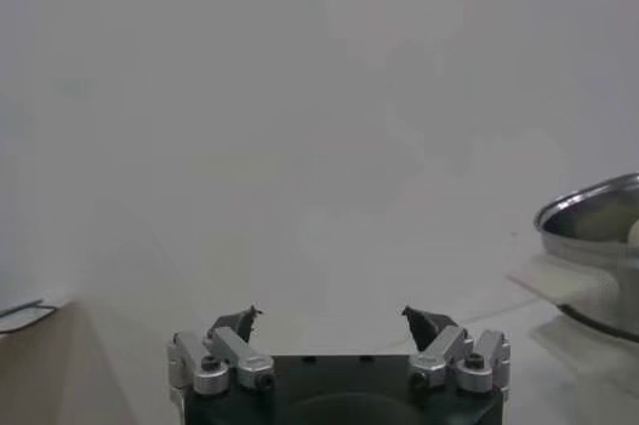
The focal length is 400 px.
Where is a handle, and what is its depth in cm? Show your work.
Location: (565, 282)
Endpoints: (516, 270), (614, 297)
Apparent span = sqrt((614 - 516)^2 + (297 - 270)^2) = 102 px
Actual span ≈ 7.5 cm
Distance = focal length * actual span / apparent span = 400 * 7.5 / 102 = 29.4 cm
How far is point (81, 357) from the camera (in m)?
0.681
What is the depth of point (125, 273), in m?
0.665
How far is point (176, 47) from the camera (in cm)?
62.1
